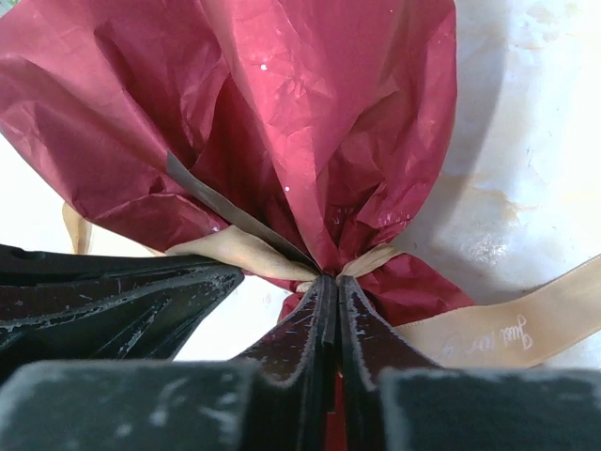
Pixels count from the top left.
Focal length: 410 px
The red paper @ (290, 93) sideways from the fingers: how far (metres)? Answer in a sentence.
Answer: I'd say 0.013 m to the left.
The tan ribbon @ (512, 334) sideways from the fingers: how far (metres)? Answer in a sentence.
Answer: I'd say 0.079 m to the right.
How much approach distance remains between the fingertips and the red paper (metres)? Tell me briefly.
Answer: Roughly 0.029 m ahead of the tips.
